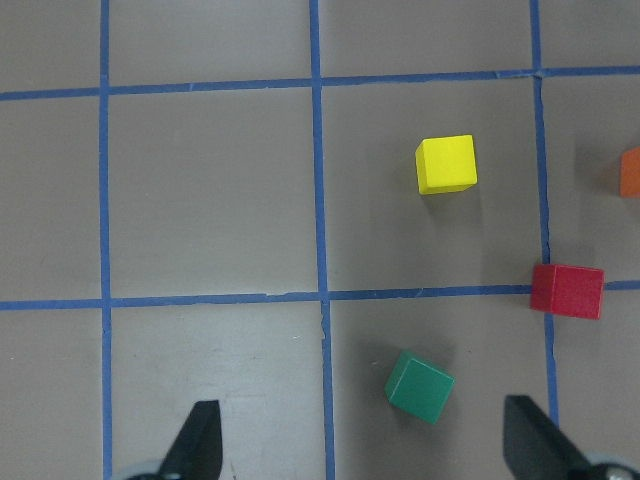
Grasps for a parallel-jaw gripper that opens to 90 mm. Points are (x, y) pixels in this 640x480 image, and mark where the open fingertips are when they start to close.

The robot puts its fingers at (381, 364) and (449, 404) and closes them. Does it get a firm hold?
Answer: Yes

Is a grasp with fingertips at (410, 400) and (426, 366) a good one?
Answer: No

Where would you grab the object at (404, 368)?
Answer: [[384, 361], [448, 405]]

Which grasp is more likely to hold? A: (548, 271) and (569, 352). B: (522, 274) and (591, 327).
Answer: B

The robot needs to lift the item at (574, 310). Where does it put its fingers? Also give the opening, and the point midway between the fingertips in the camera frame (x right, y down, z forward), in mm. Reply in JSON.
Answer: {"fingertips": [[556, 320], [557, 259]], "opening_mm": 64, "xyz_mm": [240, 53, 478]}

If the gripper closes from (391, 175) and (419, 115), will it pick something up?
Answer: No

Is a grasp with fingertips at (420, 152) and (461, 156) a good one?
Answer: No

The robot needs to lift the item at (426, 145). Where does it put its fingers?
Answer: [[408, 171], [476, 164]]

